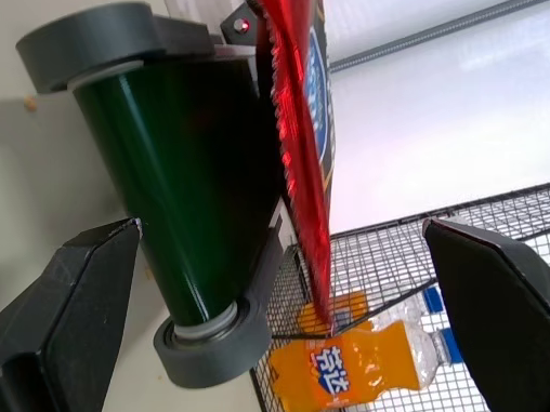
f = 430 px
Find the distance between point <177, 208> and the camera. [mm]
The camera is 133 millimetres from point <177, 208>.

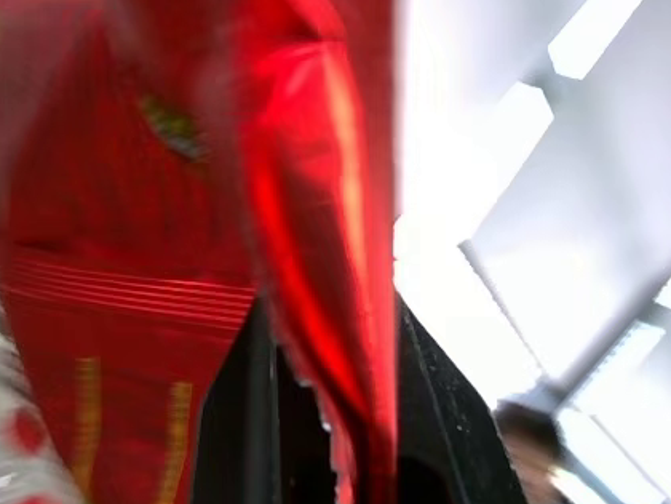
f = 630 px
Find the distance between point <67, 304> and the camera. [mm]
The camera is 129 millimetres from point <67, 304>.

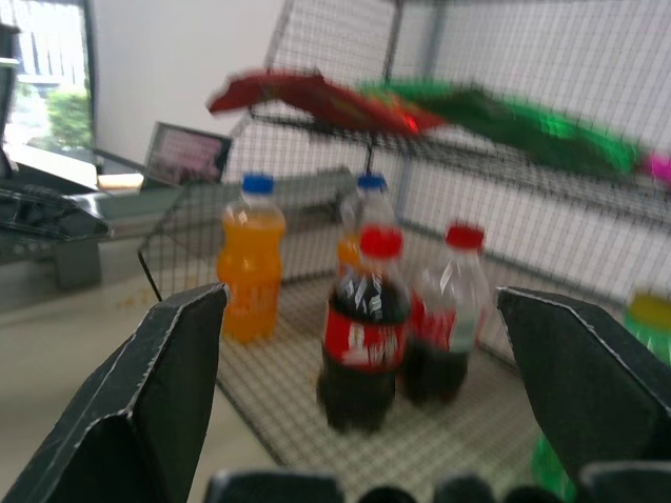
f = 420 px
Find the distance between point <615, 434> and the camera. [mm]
The camera is 66 millimetres from point <615, 434>.

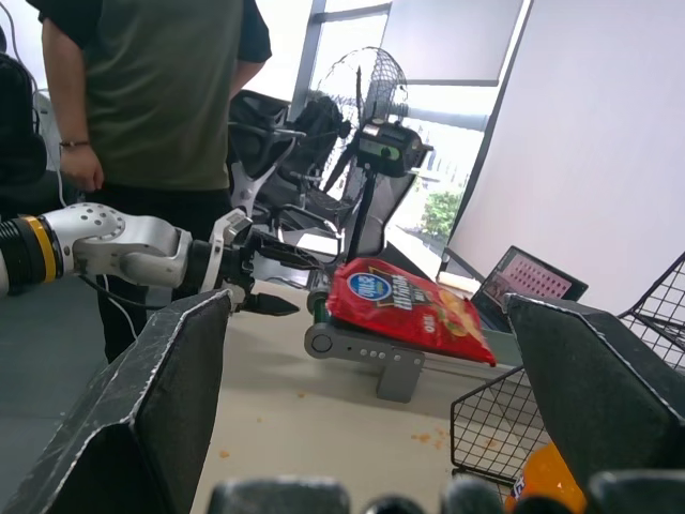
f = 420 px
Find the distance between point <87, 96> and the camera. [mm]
The camera is 904 millimetres from point <87, 96>.

